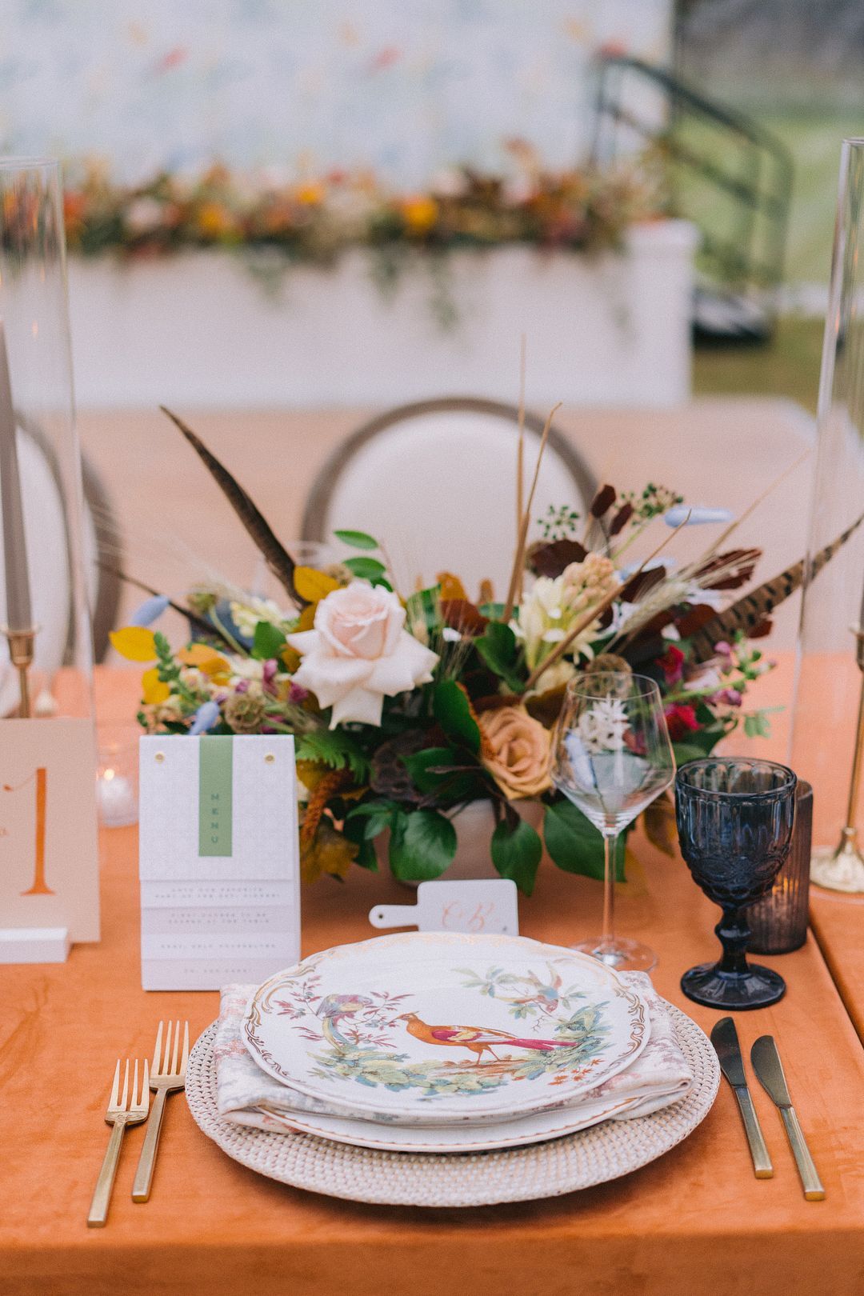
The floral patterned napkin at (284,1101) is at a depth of 1.34m.
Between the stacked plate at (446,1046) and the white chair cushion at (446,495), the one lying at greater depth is the white chair cushion.
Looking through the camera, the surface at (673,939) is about 1.64m away.
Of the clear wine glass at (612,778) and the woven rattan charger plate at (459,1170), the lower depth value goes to the woven rattan charger plate.
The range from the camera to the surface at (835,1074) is 1.45m.
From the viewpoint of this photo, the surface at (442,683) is 1.65m away.
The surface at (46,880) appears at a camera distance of 1.63m.
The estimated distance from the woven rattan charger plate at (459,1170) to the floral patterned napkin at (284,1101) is 0.12m.
